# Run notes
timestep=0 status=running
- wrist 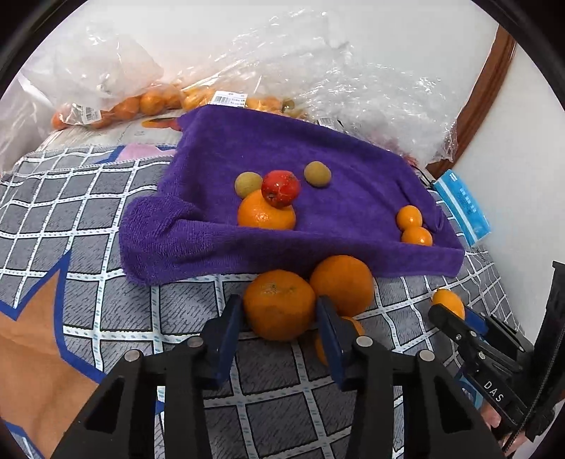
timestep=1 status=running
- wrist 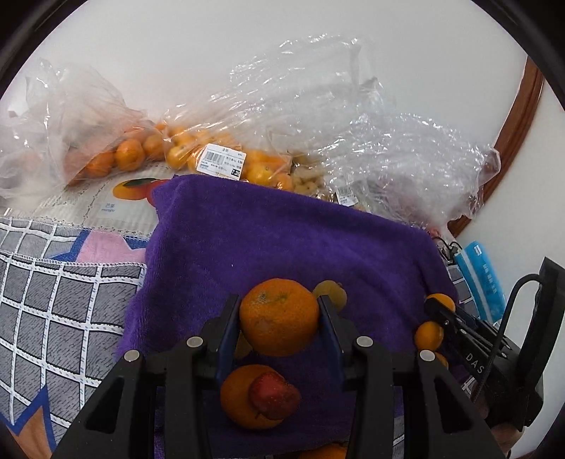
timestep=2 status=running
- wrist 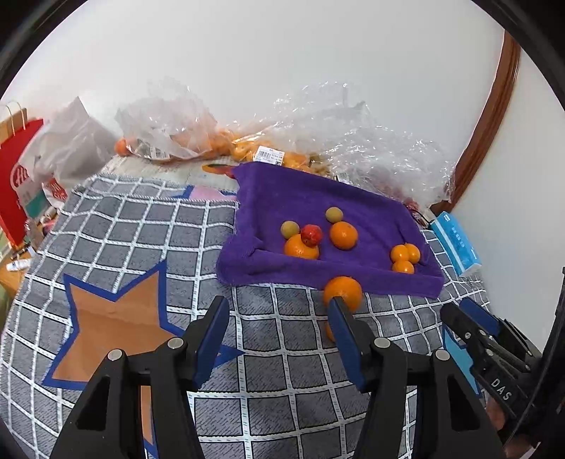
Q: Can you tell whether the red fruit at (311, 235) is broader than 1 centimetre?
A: yes
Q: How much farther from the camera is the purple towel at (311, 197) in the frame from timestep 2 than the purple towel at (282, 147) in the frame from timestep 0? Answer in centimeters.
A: 11.7 centimetres
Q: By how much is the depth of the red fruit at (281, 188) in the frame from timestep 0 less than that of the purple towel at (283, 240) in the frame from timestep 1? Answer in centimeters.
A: 8.2 centimetres
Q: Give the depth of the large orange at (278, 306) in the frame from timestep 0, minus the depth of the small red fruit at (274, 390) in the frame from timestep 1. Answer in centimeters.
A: 3.0 centimetres
